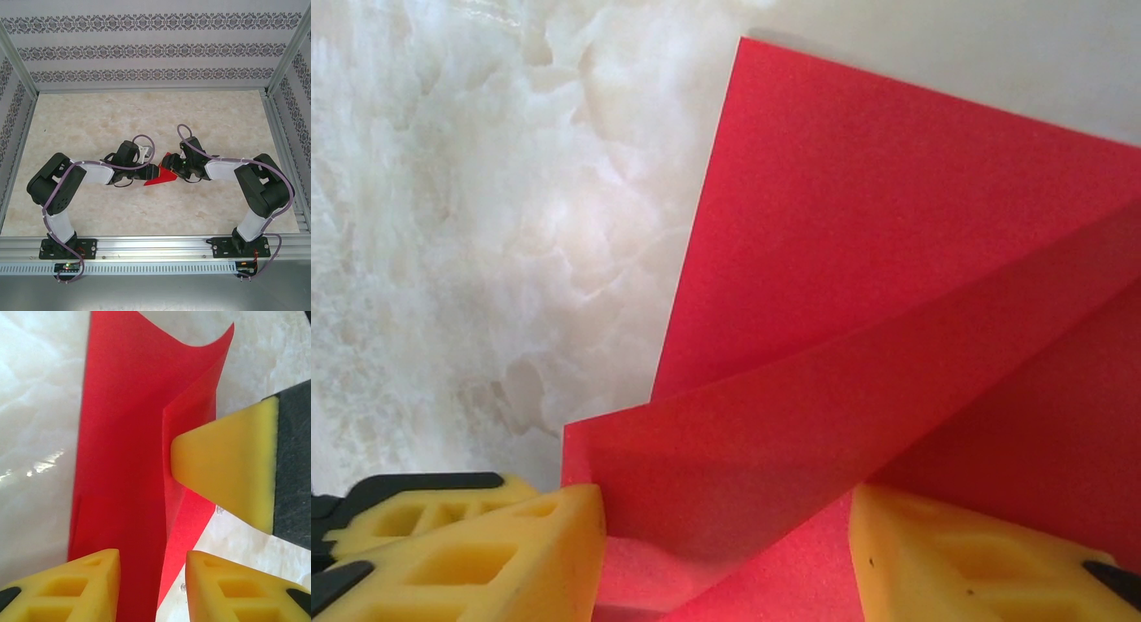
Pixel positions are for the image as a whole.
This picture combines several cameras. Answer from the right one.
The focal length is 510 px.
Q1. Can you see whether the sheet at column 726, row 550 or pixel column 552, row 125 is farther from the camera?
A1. pixel column 552, row 125

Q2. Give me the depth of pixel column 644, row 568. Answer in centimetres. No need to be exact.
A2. 10 centimetres

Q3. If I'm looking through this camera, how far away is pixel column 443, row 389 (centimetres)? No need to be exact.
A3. 22 centimetres

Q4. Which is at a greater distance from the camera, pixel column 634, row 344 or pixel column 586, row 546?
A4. pixel column 634, row 344

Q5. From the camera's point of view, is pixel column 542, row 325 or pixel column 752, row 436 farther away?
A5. pixel column 542, row 325

